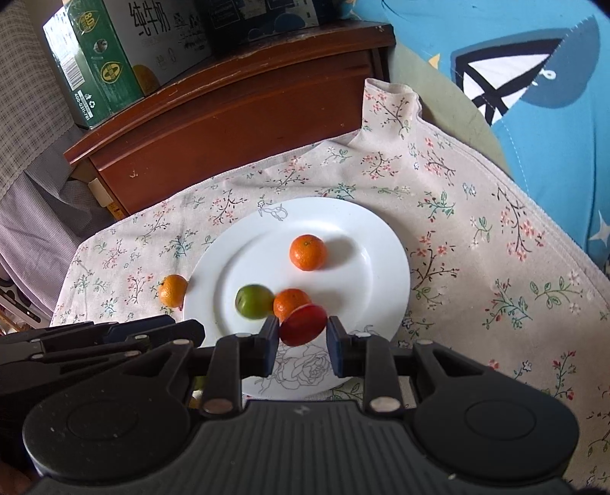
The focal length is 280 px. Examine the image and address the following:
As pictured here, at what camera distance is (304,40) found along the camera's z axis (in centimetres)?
25.2

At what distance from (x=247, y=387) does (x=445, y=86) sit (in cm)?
29.4

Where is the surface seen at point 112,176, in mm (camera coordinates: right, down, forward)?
(-295, -125, 361)

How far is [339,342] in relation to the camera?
4.00 inches

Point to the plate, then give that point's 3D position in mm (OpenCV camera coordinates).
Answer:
(366, 244), at (58, -10, 249)

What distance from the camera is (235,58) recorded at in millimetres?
260

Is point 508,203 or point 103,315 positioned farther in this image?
point 103,315

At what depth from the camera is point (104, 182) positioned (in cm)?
37.2

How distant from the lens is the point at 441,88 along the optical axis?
0.199 meters

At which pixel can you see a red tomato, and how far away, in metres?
(302, 324), 0.140 metres

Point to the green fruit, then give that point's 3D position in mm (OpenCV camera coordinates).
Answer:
(254, 302), at (-37, 36, 218)

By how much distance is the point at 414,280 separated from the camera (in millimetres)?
224

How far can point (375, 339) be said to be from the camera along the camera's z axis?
0.095 m

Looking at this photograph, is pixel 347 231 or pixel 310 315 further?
pixel 347 231

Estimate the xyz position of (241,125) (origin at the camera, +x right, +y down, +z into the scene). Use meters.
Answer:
(-0.079, -0.172, 0.341)

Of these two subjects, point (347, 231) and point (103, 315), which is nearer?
point (347, 231)

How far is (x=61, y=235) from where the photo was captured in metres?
0.465

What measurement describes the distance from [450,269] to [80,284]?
496 mm

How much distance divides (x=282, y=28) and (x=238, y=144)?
0.882ft

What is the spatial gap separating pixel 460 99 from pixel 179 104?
0.315 metres
